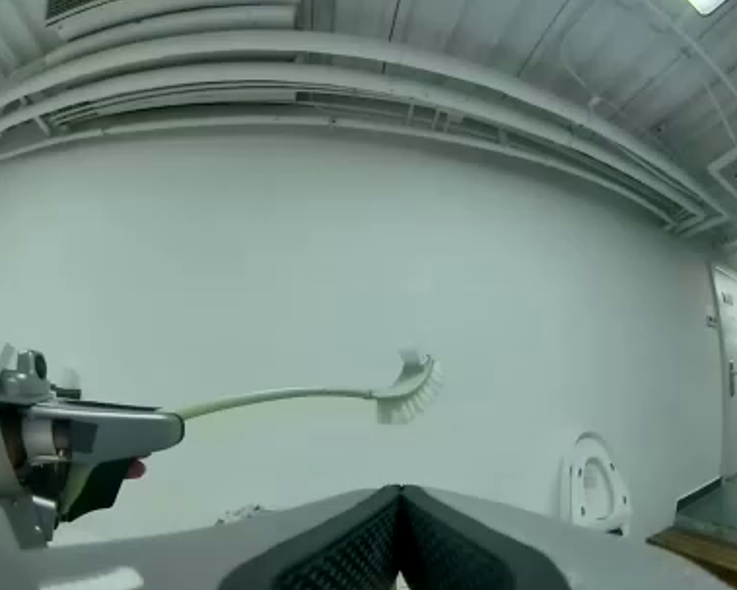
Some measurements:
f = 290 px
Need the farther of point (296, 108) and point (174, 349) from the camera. Point (296, 108)
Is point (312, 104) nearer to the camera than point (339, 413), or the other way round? Point (339, 413)
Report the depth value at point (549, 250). Approximately 1.392 m
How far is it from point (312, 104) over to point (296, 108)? Approximately 0.077 m
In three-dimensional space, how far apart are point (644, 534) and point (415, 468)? Approximately 1.628 m
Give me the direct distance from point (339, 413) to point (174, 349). Approximately 0.727 m
